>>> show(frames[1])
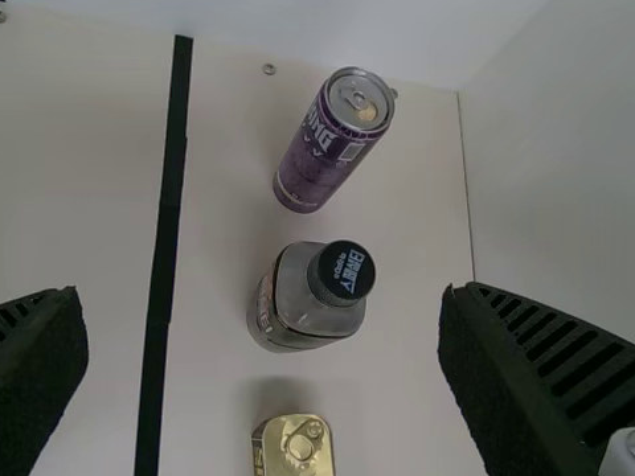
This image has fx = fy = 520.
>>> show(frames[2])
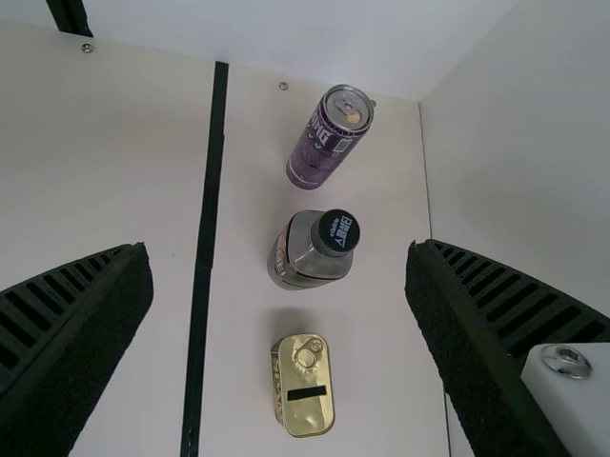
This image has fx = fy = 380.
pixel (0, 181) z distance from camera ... 40 cm
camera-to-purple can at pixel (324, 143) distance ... 39 cm
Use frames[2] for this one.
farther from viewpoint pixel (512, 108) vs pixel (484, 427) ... pixel (512, 108)
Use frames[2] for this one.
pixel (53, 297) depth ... 8 cm
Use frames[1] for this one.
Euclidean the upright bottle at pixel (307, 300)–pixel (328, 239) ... 18 cm
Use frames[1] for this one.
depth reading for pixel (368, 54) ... 56 cm
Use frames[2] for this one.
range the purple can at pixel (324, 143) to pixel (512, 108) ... 22 cm
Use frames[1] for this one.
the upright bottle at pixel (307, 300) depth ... 33 cm
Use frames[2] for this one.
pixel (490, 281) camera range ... 9 cm
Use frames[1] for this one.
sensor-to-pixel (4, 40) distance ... 47 cm
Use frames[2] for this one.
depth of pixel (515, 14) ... 43 cm
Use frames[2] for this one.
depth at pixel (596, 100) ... 33 cm
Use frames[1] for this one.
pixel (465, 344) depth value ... 10 cm
